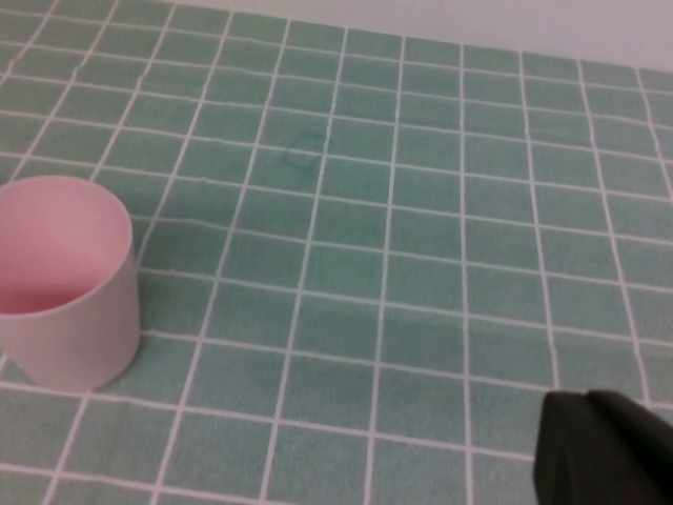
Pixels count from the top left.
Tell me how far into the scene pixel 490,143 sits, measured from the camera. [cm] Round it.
Looks like 49 cm.
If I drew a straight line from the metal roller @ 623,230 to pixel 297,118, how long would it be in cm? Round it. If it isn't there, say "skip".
skip
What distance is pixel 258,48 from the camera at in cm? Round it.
Depth: 54 cm.
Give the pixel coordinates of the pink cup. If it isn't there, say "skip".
63,284
